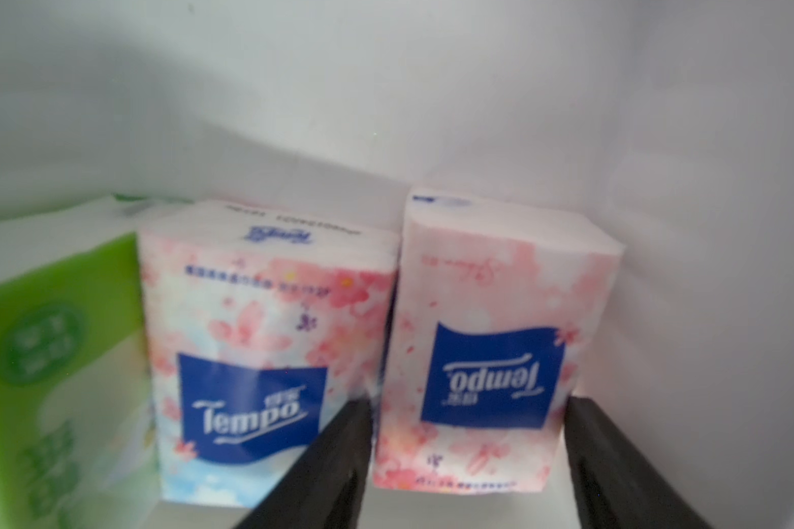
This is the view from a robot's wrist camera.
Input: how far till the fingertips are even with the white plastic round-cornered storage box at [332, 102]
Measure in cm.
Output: about 3.5 cm
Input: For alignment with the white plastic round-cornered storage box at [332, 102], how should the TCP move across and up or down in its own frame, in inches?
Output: 1.4 in left, 2.9 in up
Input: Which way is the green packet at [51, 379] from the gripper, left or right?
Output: left
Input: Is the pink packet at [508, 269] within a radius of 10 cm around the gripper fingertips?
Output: yep
